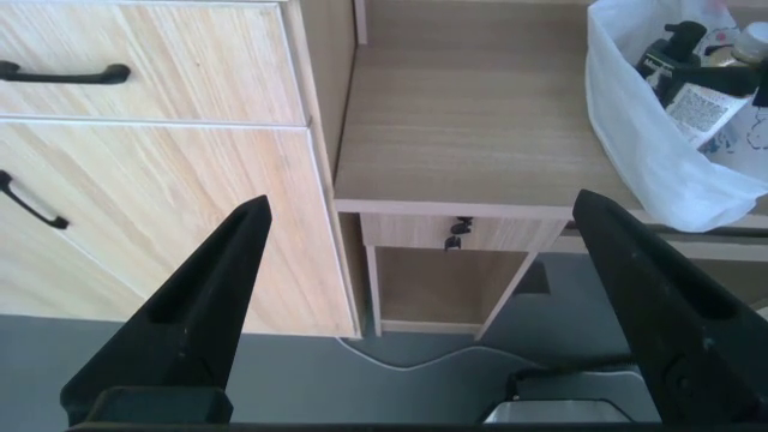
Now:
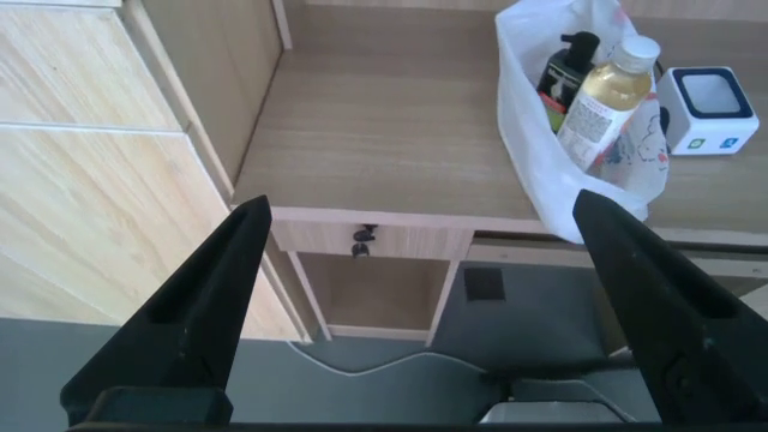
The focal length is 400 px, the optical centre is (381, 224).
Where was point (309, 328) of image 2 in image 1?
[361, 324]
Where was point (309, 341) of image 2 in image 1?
[359, 337]
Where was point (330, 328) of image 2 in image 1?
[383, 323]
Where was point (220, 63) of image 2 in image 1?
[328, 57]
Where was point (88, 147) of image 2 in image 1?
[204, 143]
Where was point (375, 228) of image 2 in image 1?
[471, 221]
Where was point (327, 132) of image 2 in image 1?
[416, 126]
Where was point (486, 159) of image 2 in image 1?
[579, 150]
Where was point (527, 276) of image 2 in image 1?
[571, 269]
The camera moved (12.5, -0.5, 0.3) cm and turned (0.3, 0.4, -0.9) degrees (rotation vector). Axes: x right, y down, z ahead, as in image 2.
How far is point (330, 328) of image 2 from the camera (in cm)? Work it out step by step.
Match in image 1: (383, 323)
Lens distortion: small
Corrected for the turn = (383, 323) rotated by (-0.3, -0.4, 0.9) degrees = (379, 325)
Shift in x = 379 - 330 = 49 px
Pixels from centre = 379 - 381 = -2 px
Depth = (focal length · move right - pixels from centre · move ahead) / shift = (400 · 12.5 - (-2) · 0.3) / 49 = (5000 - (-0.6)) / 49 = 5000.6 / 49 = 102.1 cm
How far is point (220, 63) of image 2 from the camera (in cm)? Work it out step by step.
Match in image 1: (328, 57)
Lens distortion: small
Corrected for the turn = (328, 57) rotated by (-0.3, -0.4, 0.9) degrees = (328, 58)
Shift in x = 328 - 220 = 108 px
Pixels from centre = 328 - 381 = -53 px
Depth = (focal length · move right - pixels from centre · move ahead) / shift = (400 · 12.5 - (-53) · 0.3) / 108 = (5000 - (-15.9)) / 108 = 5015.9 / 108 = 46.4 cm
